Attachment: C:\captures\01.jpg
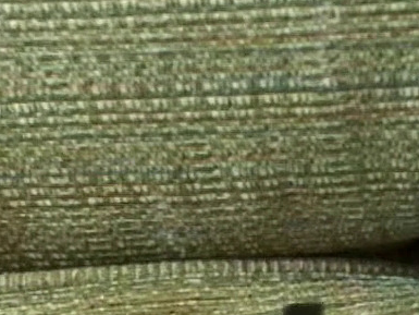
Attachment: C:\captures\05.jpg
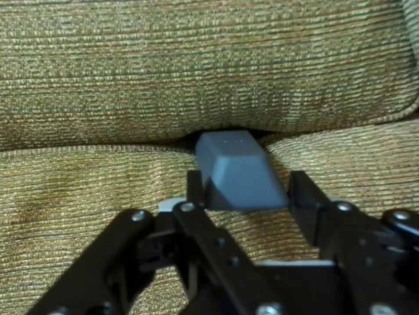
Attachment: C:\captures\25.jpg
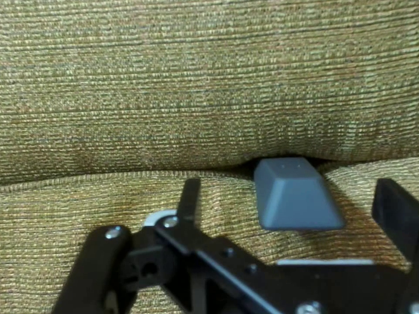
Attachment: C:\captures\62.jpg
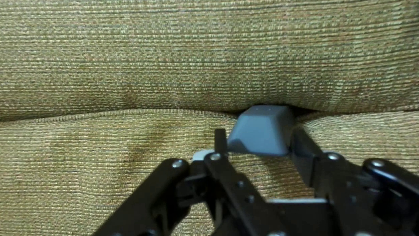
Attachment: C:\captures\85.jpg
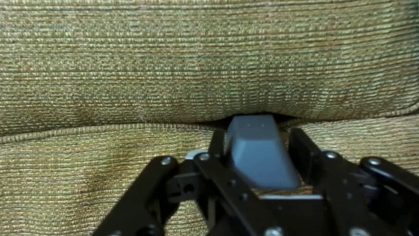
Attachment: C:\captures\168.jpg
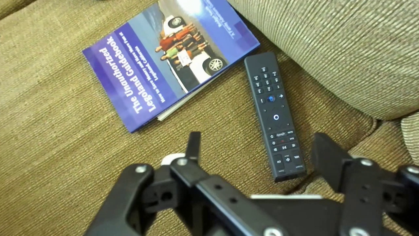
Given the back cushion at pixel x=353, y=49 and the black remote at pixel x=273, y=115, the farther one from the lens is the black remote.
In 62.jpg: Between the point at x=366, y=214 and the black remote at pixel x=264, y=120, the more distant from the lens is the black remote at pixel x=264, y=120.
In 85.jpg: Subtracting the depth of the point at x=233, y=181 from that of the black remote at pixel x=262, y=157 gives 0.046 meters.
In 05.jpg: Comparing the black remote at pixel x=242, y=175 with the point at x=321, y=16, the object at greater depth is the point at x=321, y=16.
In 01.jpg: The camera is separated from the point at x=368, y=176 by 0.208 meters.
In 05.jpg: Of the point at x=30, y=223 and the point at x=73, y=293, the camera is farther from the point at x=30, y=223.
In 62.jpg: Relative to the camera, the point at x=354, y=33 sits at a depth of 0.199 meters.
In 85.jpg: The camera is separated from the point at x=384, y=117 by 0.214 meters.
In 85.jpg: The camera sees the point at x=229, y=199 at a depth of 0.086 meters.
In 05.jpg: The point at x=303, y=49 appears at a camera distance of 0.204 meters.
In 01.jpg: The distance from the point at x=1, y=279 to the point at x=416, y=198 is 0.119 meters.
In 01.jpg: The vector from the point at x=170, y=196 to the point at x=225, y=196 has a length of 0.015 meters.
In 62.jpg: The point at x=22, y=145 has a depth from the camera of 0.246 meters.
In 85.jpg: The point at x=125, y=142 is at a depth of 0.195 meters.
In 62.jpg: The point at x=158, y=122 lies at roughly 0.240 meters from the camera.
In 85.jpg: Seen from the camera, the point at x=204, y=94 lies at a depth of 0.190 meters.
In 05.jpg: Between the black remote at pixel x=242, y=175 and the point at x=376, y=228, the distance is 0.063 meters.
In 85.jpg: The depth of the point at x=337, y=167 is 0.111 meters.
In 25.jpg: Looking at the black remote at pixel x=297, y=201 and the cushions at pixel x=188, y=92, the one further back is the cushions.
